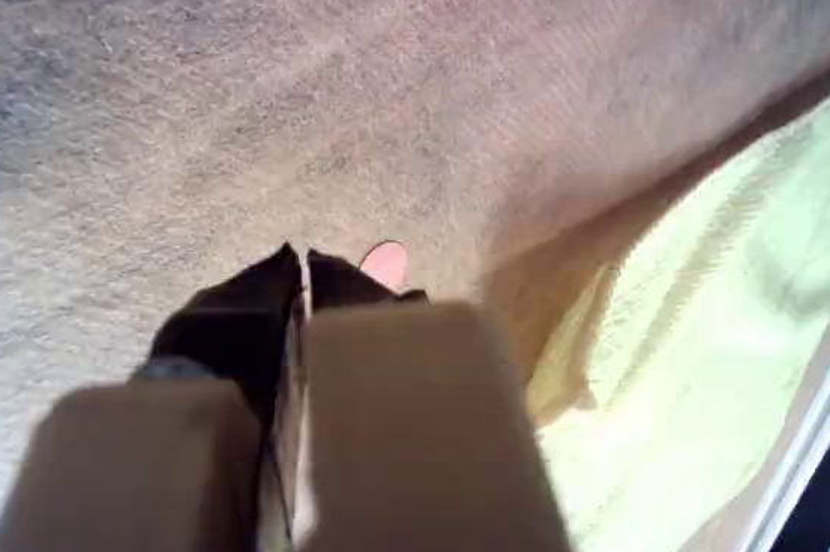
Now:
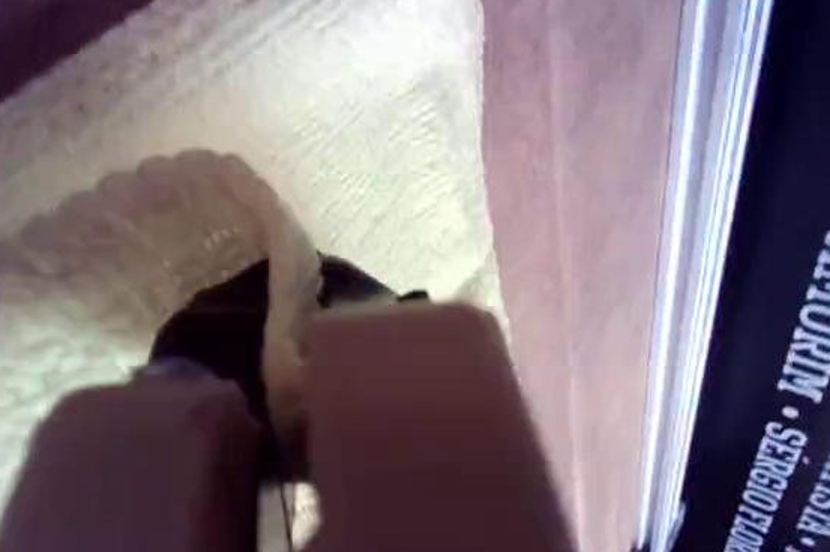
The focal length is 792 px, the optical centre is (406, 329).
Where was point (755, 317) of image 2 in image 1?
out of view
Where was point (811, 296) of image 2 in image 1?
out of view
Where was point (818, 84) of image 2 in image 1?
out of view
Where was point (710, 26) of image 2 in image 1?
out of view
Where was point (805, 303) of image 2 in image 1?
out of view
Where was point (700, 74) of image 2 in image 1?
out of view
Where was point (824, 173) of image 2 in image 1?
out of view
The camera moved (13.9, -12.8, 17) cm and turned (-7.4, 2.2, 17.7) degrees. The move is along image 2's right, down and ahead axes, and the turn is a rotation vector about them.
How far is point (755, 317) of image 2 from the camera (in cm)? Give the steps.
In image 1: out of view, so can't triangulate
Depth by eye ≈ 48.0 cm
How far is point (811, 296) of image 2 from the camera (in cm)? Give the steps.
In image 1: out of view, so can't triangulate
Depth by eye ≈ 44.2 cm
